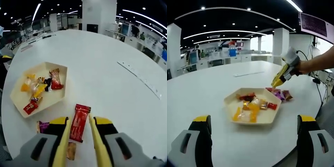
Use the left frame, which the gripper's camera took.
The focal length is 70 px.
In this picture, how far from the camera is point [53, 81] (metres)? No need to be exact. It's 0.20 metres away.
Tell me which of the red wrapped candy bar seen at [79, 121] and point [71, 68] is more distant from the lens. I think point [71, 68].
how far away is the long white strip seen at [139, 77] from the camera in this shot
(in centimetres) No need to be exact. Its depth is about 27 centimetres.
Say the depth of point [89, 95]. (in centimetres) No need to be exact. It's roughly 20 centimetres from the lens.
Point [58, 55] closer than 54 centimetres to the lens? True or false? true
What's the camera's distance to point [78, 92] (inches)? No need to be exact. Estimated at 8 inches.
